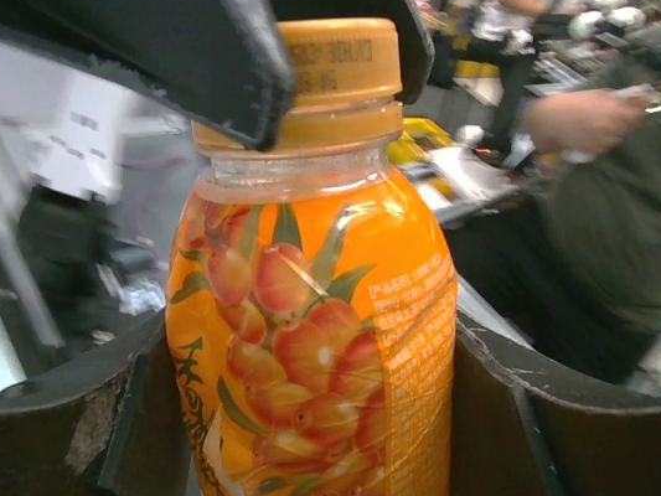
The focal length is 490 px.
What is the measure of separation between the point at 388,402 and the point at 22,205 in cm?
44.9

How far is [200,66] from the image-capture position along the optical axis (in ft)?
0.23

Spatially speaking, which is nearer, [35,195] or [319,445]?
[319,445]

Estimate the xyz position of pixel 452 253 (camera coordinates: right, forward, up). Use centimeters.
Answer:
(22.1, 88.5, -1.0)

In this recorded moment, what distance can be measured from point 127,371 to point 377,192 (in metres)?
0.06

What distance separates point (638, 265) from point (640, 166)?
163 millimetres

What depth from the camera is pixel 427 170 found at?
3.325ft

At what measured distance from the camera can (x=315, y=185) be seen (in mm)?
85

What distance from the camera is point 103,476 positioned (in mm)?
70

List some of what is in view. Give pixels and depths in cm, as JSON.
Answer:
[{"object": "fruit label", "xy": [311, 339], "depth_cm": 8.1}, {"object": "cap", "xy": [336, 66], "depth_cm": 8.0}]

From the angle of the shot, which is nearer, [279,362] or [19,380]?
[279,362]

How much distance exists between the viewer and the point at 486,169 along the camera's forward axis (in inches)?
37.66

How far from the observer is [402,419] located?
0.09m

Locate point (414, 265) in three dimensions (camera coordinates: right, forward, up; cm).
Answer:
(1.6, 9.0, -0.3)

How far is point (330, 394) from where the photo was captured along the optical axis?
8.4cm

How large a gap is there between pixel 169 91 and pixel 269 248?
3.0 centimetres

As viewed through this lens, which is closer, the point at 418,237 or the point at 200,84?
the point at 200,84

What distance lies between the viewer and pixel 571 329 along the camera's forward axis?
88.4 cm
